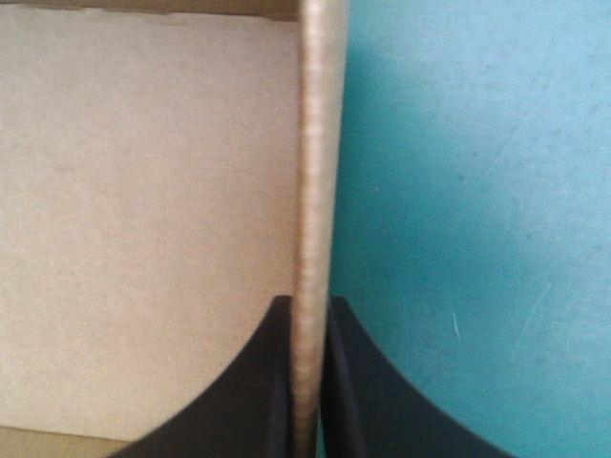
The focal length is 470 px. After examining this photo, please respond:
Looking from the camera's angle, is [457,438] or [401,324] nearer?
[457,438]

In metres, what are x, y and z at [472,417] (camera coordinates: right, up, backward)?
(0.062, -0.078, -0.177)

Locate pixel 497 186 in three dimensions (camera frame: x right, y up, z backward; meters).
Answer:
(0.067, 0.007, -0.164)

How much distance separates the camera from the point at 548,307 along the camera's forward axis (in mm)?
165

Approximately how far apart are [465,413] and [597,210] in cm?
8.7

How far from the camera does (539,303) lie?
0.166m

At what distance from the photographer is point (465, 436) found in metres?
0.065

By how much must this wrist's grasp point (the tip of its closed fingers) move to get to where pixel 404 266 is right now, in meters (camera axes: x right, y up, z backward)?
(0.036, 0.010, -0.054)

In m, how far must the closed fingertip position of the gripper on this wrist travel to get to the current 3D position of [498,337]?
0.085

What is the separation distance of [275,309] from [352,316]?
0.70 inches

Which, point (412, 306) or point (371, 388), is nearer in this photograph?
point (371, 388)

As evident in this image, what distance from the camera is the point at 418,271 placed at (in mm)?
175

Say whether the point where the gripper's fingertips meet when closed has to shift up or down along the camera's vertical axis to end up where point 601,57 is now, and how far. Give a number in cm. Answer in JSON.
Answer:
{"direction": "up", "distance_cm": 7.9}

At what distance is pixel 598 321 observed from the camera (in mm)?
161

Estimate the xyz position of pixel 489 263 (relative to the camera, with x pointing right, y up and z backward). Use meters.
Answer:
(0.066, -0.020, -0.168)

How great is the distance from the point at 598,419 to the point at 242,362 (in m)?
0.146

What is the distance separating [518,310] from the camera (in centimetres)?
16.8

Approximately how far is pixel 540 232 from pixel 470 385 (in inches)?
2.45

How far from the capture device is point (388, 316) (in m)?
0.180

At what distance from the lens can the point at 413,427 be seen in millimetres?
67

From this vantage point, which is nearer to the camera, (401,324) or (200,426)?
(200,426)

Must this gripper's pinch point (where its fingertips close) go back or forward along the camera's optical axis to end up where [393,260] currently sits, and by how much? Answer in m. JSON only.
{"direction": "forward", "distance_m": 0.054}

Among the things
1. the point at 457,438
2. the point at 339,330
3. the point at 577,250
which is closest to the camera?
the point at 457,438

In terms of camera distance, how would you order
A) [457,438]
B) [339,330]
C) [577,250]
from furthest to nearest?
[577,250] > [339,330] > [457,438]

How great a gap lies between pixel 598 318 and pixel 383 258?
0.243ft

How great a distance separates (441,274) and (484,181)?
0.120 ft

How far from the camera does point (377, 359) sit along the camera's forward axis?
0.291 ft
